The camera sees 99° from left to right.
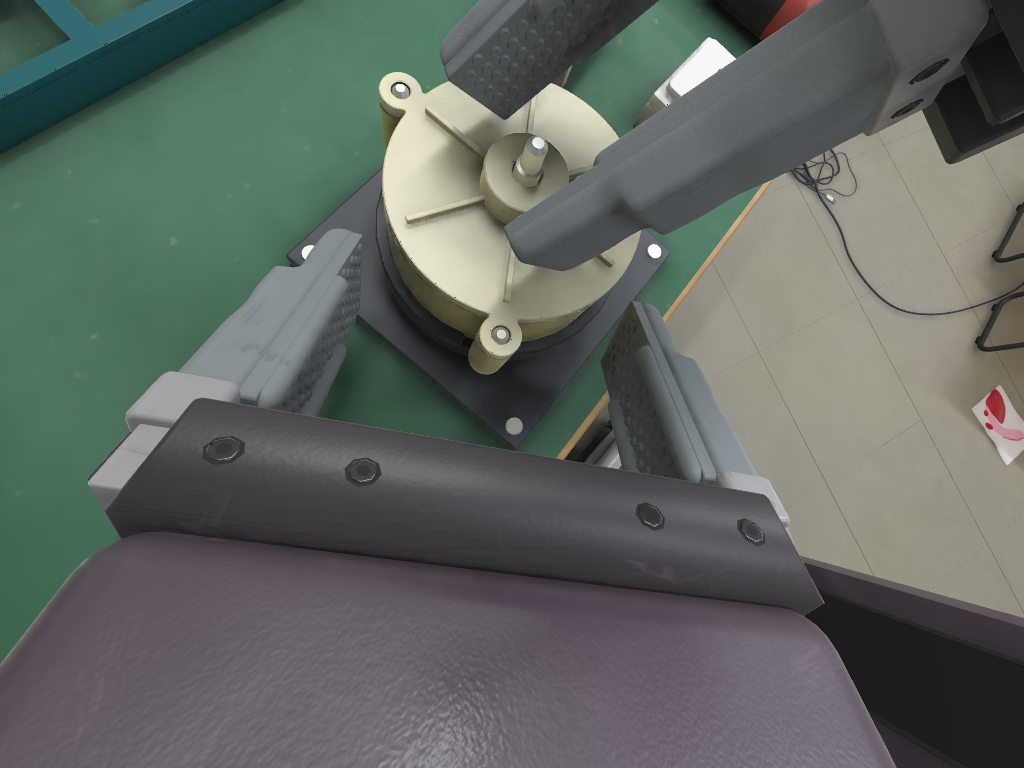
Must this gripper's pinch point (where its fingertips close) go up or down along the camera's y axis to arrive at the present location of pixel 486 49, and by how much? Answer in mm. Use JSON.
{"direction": "up", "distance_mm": 54}

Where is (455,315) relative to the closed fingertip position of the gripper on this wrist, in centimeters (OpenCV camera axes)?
(-1.2, 0.5, -0.9)

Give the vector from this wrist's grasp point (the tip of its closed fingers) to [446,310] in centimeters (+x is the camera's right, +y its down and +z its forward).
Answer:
(-1.5, 0.4, -1.0)

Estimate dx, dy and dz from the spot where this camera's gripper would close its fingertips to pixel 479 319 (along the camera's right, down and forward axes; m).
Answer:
(-0.004, 0.007, -0.014)

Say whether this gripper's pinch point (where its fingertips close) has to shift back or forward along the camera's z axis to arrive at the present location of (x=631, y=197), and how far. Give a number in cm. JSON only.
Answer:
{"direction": "back", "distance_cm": 6.0}

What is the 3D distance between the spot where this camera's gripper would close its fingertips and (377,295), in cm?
5.1

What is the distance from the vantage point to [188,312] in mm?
162

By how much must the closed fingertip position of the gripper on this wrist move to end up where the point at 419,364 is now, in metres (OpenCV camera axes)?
(-0.030, 0.020, 0.019)

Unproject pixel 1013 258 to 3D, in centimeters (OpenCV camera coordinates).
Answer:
(158.2, -39.6, 138.3)

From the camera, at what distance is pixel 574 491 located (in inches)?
2.65

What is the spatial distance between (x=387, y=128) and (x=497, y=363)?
0.281 feet

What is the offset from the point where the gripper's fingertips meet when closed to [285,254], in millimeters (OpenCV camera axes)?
(-83, -23, 21)

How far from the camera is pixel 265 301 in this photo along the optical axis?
0.098 m

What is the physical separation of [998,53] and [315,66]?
214mm

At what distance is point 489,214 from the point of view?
0.135 meters

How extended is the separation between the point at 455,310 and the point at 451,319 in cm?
1.1

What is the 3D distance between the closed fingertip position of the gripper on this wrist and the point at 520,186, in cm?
3.9

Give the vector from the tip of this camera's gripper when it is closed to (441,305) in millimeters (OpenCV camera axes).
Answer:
(-16, 2, -11)

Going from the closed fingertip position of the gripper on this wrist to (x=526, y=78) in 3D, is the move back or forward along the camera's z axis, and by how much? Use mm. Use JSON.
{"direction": "back", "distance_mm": 30}

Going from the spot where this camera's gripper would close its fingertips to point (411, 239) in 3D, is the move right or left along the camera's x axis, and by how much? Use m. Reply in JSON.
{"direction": "left", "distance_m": 0.023}
